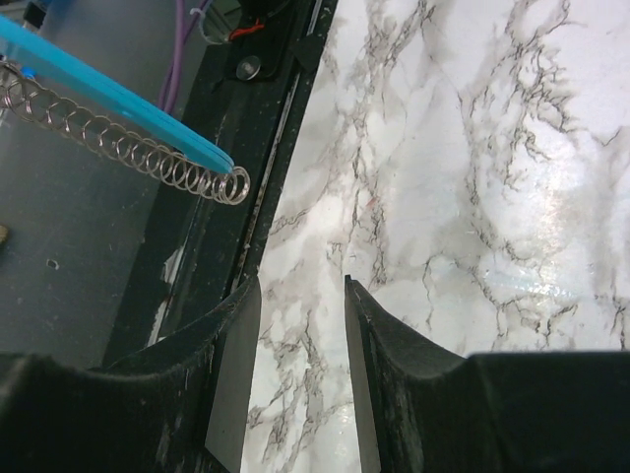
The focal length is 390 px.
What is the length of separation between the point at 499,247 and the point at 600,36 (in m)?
0.180

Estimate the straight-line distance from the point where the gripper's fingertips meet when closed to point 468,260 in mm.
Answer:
182

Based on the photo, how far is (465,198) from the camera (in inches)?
11.80

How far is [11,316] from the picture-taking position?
0.474 metres

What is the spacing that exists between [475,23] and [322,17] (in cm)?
15.9

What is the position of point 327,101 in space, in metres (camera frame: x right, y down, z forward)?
(0.009, -0.132, 0.374)

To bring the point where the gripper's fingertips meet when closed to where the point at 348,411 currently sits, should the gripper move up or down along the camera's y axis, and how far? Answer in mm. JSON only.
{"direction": "down", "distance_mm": 112}

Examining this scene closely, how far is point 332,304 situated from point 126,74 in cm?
42.4

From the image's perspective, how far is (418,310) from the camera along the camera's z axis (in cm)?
29.2

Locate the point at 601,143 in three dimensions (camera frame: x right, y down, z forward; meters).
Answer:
(0.203, -0.068, 0.272)

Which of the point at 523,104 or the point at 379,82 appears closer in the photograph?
the point at 523,104

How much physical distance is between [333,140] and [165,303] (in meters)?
0.229

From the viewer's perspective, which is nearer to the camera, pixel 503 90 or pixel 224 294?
pixel 503 90

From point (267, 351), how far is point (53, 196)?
0.380 meters

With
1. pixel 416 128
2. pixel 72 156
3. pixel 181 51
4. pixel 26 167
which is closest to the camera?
pixel 416 128

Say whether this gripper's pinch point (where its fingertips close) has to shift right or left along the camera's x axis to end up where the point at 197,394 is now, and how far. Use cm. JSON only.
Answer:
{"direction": "left", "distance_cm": 1.7}

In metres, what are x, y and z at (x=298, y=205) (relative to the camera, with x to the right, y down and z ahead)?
(-0.017, -0.030, 0.356)

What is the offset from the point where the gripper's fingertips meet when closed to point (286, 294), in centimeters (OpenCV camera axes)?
(-2.1, 2.9, 18.9)

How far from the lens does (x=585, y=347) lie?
9.71 inches

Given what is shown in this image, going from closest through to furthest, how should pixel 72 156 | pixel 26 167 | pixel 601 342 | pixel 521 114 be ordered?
pixel 601 342, pixel 521 114, pixel 72 156, pixel 26 167

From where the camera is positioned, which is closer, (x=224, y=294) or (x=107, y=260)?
(x=224, y=294)

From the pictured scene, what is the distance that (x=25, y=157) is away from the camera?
553 mm

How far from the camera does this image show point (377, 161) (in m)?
0.337

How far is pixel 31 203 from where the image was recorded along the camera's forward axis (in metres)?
0.518

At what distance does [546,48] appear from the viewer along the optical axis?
0.304 meters

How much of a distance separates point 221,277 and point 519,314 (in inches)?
10.04

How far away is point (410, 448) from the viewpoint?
6.0 cm
